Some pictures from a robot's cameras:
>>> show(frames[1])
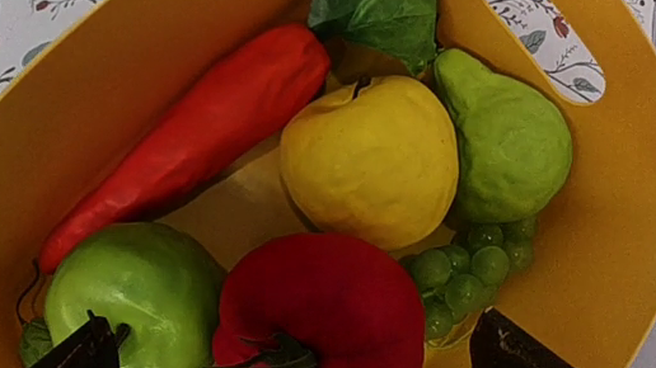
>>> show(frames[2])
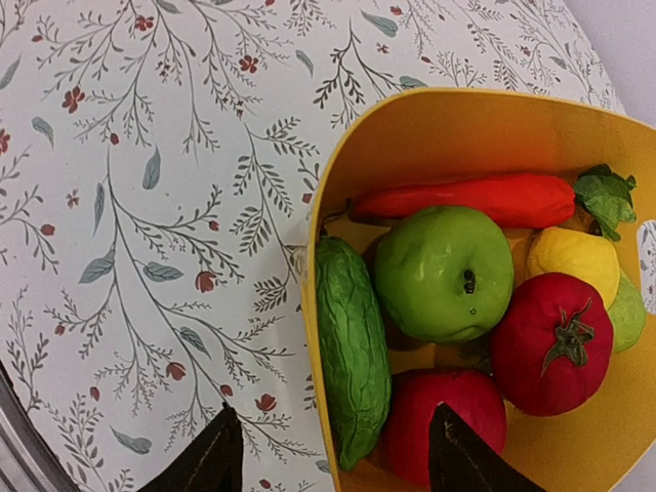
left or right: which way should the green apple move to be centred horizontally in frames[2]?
Left.
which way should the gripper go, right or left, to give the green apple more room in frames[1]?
Right.
